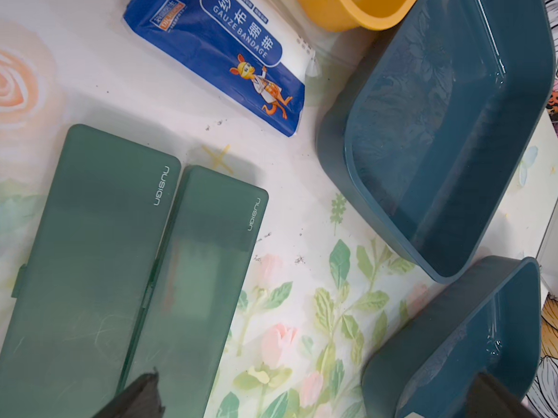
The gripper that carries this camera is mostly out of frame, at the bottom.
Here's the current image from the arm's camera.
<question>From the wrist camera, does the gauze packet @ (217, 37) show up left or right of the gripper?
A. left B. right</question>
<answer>A.</answer>
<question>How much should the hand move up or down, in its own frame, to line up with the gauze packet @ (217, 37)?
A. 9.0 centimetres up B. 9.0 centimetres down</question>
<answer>A.</answer>
